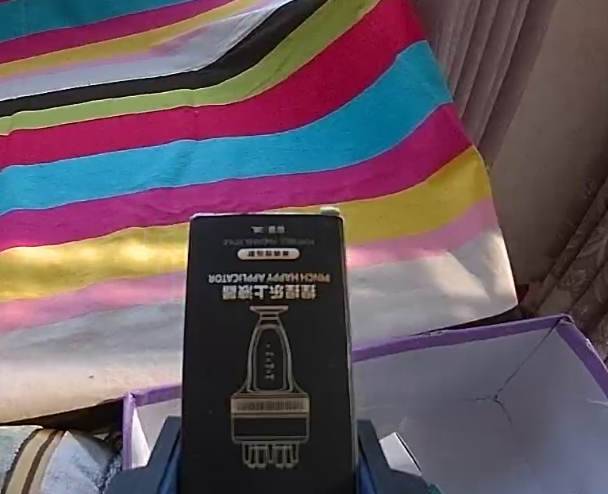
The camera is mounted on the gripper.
From the viewpoint of this photo, the striped cloth @ (x=41, y=127) is 40.5 centimeters away.
In this image, the depth of the open purple-edged carton @ (x=565, y=389) is roughly 31.1 centimeters.
Comparing the surface at (x=124, y=125) with the upright black DORMI box @ (x=271, y=381), the nearer to the camera is the upright black DORMI box @ (x=271, y=381).
The camera sees the surface at (x=206, y=314) at a depth of 10.8 centimeters.
The surface at (x=59, y=70) sits deeper in the scene than the surface at (x=439, y=82), by 11.1 centimeters.
The range from the camera to the surface at (x=271, y=399) is 10.1 centimeters.
